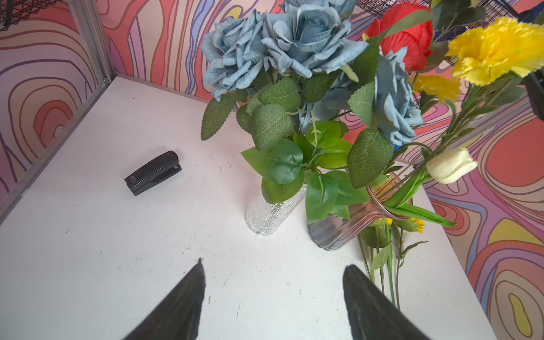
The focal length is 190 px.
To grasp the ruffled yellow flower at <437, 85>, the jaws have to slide right.
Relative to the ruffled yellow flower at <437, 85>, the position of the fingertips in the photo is lower.
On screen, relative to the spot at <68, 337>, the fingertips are higher.
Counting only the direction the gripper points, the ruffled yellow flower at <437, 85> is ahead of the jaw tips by 9.0 inches.
